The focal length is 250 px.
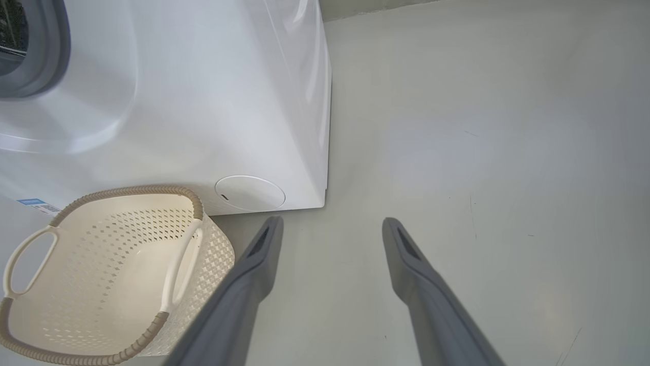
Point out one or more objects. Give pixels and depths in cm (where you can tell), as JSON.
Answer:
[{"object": "blue label sticker", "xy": [30, 202]}, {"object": "basket", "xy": [182, 264], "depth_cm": 28.0}]

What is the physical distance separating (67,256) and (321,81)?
0.518 metres

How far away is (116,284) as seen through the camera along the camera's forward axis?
0.440m

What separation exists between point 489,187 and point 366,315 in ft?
0.895

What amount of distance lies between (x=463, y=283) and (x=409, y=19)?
2.376ft

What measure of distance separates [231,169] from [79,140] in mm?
200

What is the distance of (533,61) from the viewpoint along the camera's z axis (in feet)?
1.697

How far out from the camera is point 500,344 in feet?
0.928

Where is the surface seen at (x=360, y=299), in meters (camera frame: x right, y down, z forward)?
(0.049, 0.160, 0.344)

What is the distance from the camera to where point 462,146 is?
443mm

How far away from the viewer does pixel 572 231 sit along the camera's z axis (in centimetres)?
32.9

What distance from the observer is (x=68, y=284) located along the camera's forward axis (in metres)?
0.375

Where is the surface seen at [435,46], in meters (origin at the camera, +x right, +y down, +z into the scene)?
(0.279, -0.343, 0.615)

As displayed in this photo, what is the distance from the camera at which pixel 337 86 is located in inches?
24.09

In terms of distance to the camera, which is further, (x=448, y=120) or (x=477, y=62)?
(x=477, y=62)

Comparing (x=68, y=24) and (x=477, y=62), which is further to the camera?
(x=477, y=62)

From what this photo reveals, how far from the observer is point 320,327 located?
335 millimetres

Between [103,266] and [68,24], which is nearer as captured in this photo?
[68,24]
